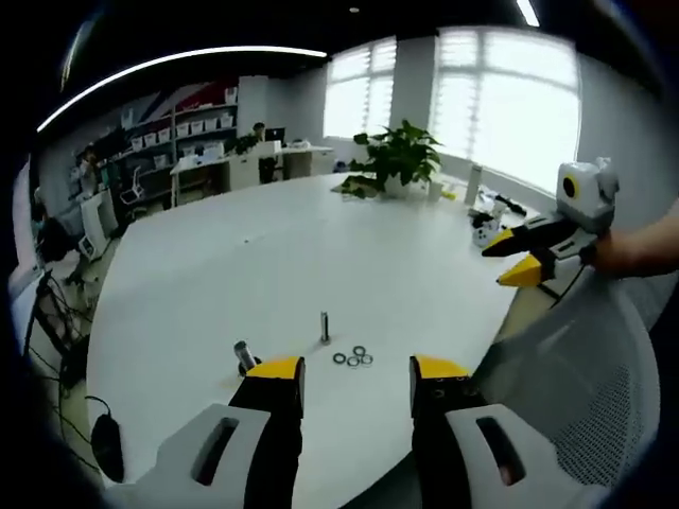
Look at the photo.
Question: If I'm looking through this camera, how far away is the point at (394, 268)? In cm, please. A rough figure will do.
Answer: 50 centimetres, roughly.

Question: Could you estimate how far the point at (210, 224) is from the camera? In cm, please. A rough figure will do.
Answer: 64 centimetres or so.

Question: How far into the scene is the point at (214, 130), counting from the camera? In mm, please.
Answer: That's 3449 millimetres.

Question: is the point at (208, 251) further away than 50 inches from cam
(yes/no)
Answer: no

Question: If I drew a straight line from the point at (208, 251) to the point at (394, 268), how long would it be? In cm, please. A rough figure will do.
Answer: That's roughly 47 centimetres.

